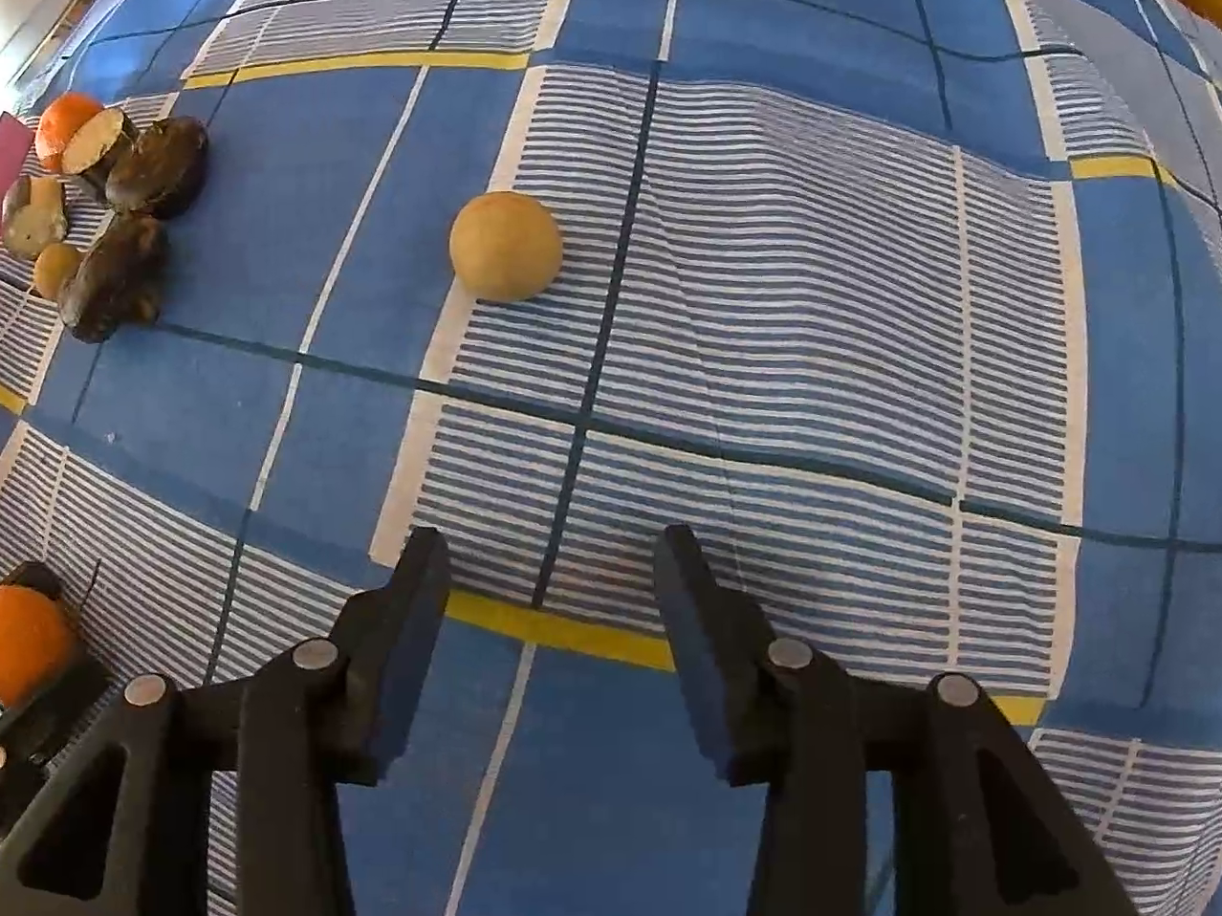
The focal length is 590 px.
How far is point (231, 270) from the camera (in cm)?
16.1
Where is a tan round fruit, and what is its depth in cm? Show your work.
Position in the image: (506, 246)
Edges: (448, 247), (563, 247)
Span in the image = 563 - 448 = 115 px
Physical span ≈ 2.7 cm
Distance = focal length * physical span / span in the image = 590 * 2.7 / 115 = 13.9 cm
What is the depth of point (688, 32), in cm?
15.8
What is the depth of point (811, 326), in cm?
12.7
